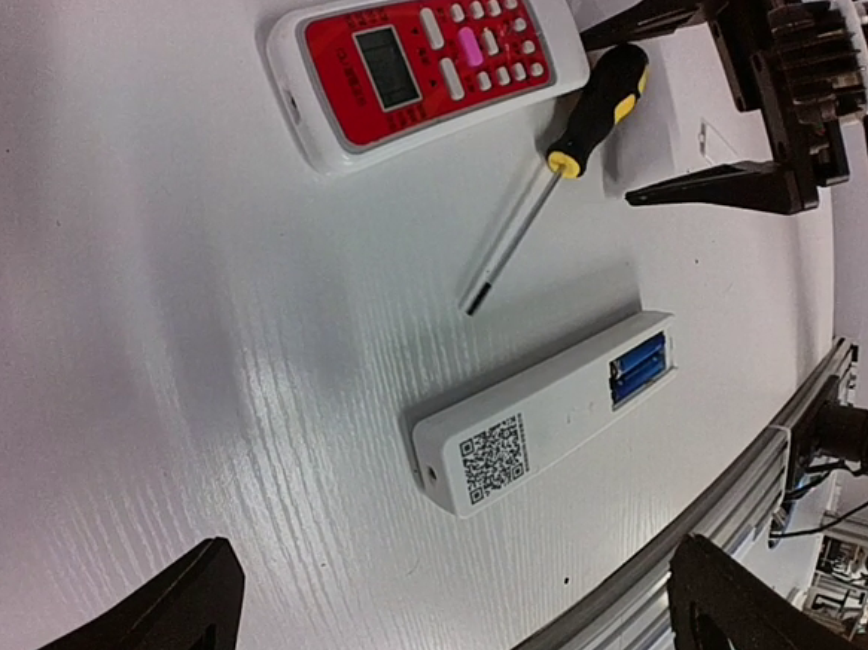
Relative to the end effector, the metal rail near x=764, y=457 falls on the right.
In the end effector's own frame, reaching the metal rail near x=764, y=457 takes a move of 28.3 cm to the right, 19.7 cm down and 23.8 cm forward.
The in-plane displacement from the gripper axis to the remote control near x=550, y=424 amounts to 3.7 cm to the right and 3.1 cm down.
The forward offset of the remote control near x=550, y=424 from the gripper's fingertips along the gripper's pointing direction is 9.2 cm.
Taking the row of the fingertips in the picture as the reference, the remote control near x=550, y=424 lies above it.
